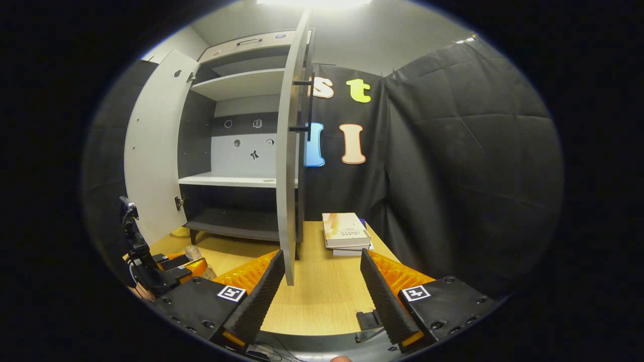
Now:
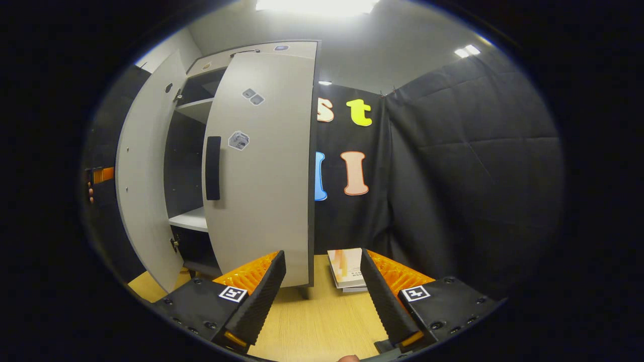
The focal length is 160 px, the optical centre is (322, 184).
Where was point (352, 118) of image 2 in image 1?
[351, 95]
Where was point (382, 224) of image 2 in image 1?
[379, 195]
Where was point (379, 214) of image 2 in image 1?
[376, 185]
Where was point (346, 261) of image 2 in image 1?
[338, 222]
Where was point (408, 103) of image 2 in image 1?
[405, 82]
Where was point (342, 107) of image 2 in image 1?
[342, 86]
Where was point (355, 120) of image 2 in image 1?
[354, 97]
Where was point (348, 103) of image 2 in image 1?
[348, 82]
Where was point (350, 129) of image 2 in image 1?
[349, 105]
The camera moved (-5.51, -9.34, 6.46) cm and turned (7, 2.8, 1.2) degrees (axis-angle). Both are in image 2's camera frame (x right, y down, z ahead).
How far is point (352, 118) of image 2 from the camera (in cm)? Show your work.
Same point in image 1: (351, 95)
Lens distortion: too large to triangulate
Estimated depth ≈ 97.0 cm
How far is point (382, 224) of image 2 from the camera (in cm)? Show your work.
Same point in image 1: (379, 195)
Lens distortion: too large to triangulate
Estimated depth ≈ 96.4 cm
